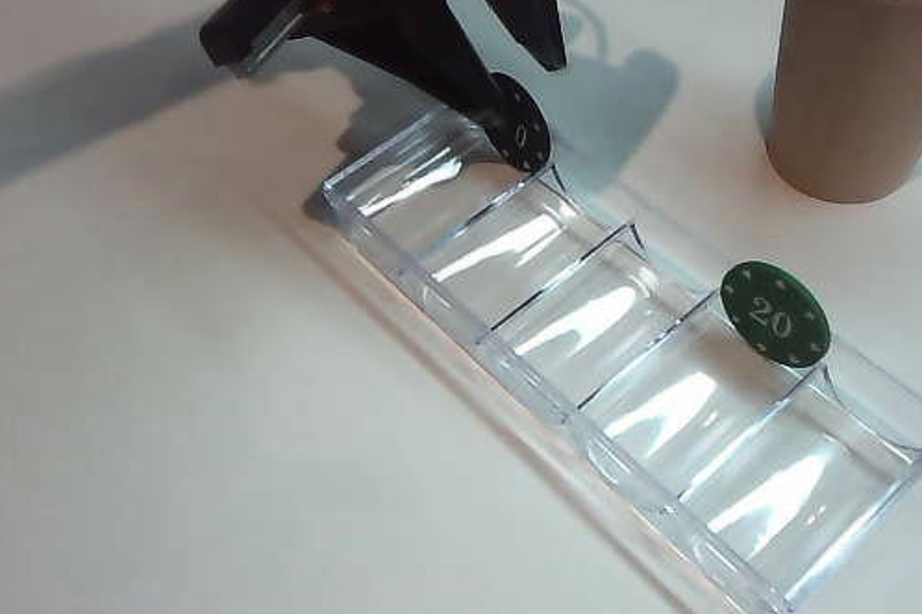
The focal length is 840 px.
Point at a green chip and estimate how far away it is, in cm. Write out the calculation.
Location: (774, 311)
Opposite edges: (731, 270), (819, 357)
Size in the image = √((819 - 731)² + (357 - 270)²) = 124 px
Physical size ≈ 3.7 cm
Depth = focal length · physical size / size in the image = 840 · 3.7 / 124 = 25.1 cm
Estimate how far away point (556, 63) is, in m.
0.312
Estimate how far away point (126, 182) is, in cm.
34.1
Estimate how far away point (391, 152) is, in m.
0.338
